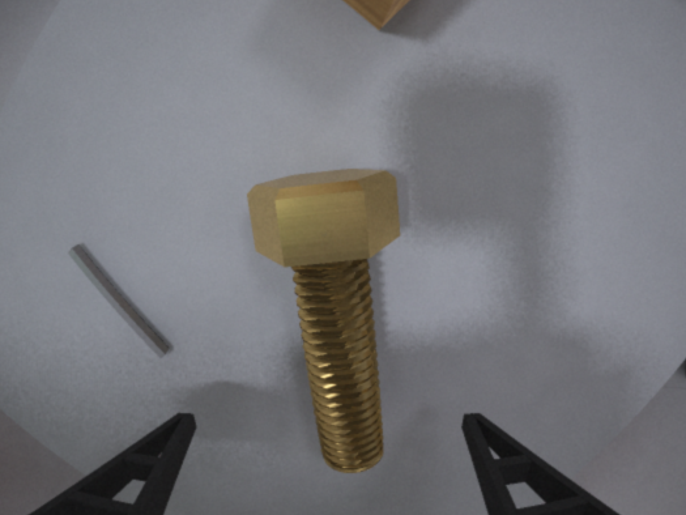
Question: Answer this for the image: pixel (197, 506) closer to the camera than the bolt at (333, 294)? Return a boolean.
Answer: false

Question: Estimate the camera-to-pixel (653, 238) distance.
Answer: About 0.10 m from the camera.

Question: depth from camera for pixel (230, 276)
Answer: Close to 0.10 m.

